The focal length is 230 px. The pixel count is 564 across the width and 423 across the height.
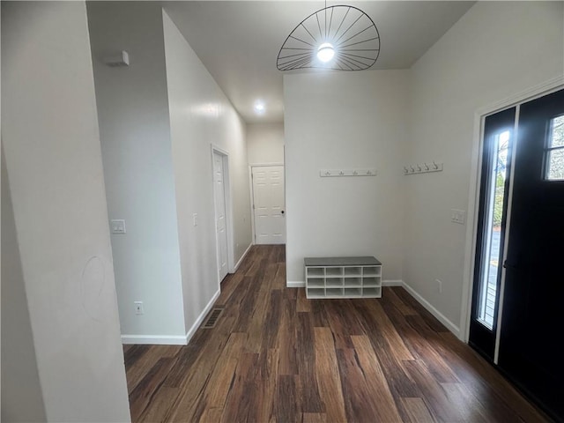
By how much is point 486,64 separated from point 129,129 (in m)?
3.06

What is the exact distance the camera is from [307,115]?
10.3 ft

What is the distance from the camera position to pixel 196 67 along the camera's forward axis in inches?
102

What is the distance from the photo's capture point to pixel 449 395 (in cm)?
162

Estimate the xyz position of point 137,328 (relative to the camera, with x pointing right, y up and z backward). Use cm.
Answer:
(-142, -115, -225)

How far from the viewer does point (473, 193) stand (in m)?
2.01

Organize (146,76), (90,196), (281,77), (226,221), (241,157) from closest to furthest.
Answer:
(90,196) < (146,76) < (281,77) < (226,221) < (241,157)

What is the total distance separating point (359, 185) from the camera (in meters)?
3.21

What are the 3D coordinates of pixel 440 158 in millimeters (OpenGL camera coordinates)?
(1687, 569, -2439)

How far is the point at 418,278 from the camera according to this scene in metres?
2.90

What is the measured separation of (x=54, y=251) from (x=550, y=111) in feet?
8.40

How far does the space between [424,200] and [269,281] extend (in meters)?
2.47

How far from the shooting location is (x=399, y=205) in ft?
10.5

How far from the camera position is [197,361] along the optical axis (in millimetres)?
2000

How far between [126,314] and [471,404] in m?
2.90

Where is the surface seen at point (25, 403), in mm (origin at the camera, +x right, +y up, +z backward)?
(-612, -457, -545)

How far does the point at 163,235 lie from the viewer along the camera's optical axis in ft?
6.95

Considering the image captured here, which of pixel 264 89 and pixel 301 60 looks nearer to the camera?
pixel 301 60

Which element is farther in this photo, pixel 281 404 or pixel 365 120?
pixel 365 120

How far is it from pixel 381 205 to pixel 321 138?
1.26 meters

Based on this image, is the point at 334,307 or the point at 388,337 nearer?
the point at 388,337

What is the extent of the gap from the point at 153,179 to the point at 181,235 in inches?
22.3

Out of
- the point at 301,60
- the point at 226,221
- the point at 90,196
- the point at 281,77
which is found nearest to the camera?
the point at 90,196
